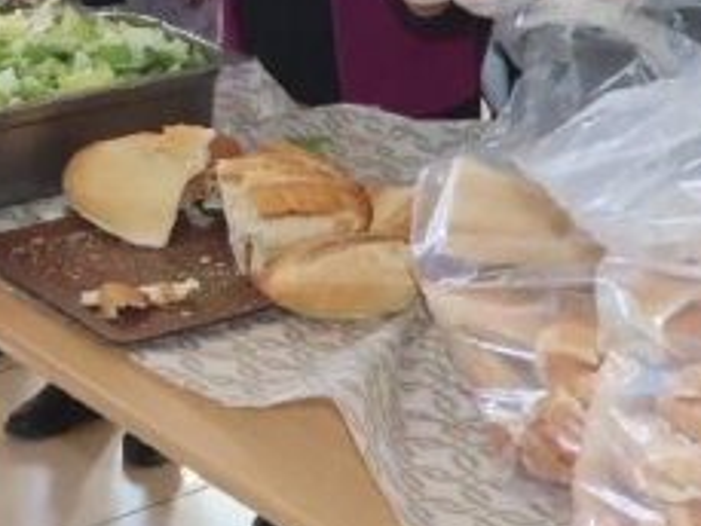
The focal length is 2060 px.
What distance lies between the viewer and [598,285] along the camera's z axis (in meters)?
1.38

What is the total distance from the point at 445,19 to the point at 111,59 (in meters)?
0.64

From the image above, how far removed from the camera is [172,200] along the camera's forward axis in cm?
195

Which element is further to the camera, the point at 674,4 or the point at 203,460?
the point at 674,4

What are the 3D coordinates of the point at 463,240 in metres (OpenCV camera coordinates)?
(0.09, -0.02, 1.61)

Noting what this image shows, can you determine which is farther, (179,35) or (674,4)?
(179,35)

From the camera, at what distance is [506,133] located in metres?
1.74

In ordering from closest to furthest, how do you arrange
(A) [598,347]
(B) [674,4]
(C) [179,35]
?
(A) [598,347]
(B) [674,4]
(C) [179,35]

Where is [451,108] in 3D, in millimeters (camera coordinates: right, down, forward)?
(135, -208, 2765)

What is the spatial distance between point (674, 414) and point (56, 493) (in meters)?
1.82

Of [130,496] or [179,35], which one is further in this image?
[130,496]

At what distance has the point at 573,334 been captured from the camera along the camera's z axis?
4.88ft

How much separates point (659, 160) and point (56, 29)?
3.29ft

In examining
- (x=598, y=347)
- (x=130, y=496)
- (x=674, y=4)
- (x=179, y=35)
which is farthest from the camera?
(x=130, y=496)

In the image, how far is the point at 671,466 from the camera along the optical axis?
1268 millimetres

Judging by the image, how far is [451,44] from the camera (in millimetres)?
2736

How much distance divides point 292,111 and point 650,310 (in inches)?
42.7

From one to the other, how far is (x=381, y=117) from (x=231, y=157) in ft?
1.14

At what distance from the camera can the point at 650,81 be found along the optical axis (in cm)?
173

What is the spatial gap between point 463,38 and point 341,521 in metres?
1.33

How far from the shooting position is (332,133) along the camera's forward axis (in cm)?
230

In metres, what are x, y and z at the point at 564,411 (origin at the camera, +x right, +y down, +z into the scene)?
(0.15, 0.10, 1.47)

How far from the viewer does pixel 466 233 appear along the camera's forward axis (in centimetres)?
161
